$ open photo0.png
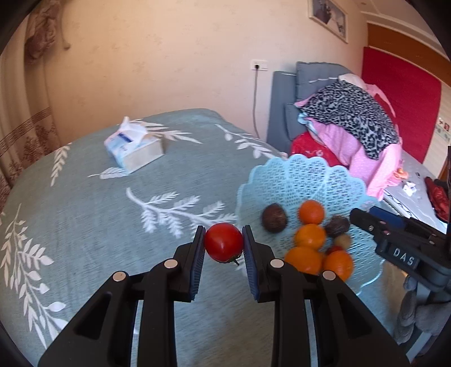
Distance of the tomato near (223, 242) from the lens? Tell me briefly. The tomato near (223, 242) sits 10.5 centimetres from the camera.
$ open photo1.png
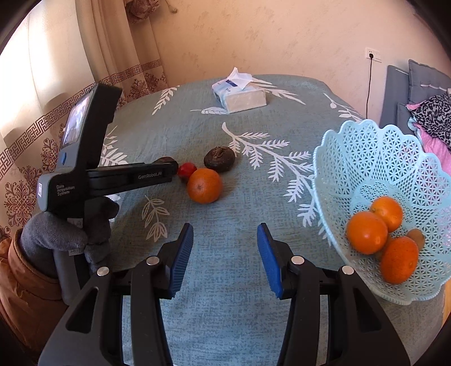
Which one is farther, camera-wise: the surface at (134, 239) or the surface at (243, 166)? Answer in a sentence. Looking at the surface at (134, 239) and the surface at (243, 166), the one further back is the surface at (243, 166).
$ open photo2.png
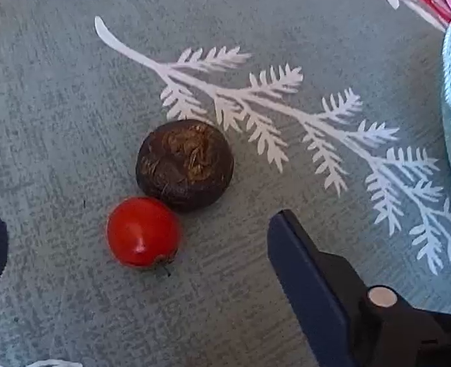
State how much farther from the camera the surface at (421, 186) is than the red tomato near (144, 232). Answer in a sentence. In this image, the surface at (421, 186) is behind the red tomato near (144, 232) by roughly 7.2 centimetres.
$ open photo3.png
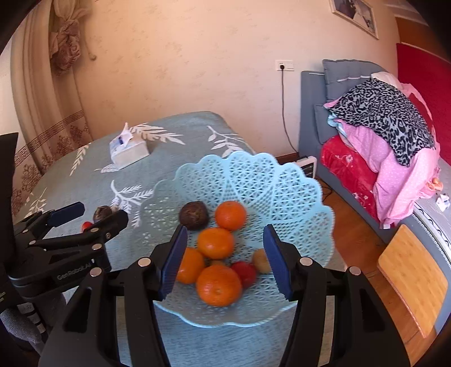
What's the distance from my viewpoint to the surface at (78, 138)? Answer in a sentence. The distance between the lens and the surface at (78, 138) is 84.8 centimetres.
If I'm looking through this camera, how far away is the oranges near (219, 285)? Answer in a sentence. In this image, the depth of the oranges near (219, 285) is roughly 12.4 centimetres.
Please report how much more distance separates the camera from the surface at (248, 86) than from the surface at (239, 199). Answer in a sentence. Depth-wise, the surface at (248, 86) exceeds the surface at (239, 199) by 88.1 centimetres.
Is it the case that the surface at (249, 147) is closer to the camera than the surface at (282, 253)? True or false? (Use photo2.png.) False
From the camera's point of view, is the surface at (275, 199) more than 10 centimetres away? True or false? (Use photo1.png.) True
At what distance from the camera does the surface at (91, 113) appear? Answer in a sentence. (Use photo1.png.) The surface at (91, 113) has a depth from the camera of 10.3 centimetres.
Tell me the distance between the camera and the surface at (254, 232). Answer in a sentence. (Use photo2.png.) Seen from the camera, the surface at (254, 232) lies at a depth of 17.1 centimetres.
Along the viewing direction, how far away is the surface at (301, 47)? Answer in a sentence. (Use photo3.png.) The image puts the surface at (301, 47) at a depth of 99.5 centimetres.
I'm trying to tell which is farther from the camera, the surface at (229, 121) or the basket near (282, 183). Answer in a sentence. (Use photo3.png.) Between the basket near (282, 183) and the surface at (229, 121), the one that lies farther from the camera is the surface at (229, 121).
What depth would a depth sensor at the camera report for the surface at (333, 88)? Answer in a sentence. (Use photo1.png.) The surface at (333, 88) has a depth from the camera of 90.6 centimetres.
